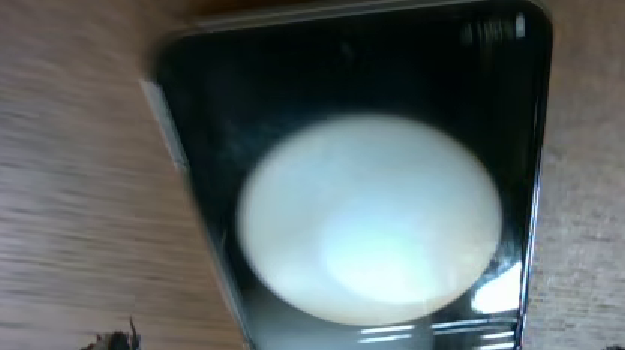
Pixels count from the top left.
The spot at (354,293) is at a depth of 114 mm.
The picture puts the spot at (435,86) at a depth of 89 mm.
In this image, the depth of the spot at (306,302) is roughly 117 mm.
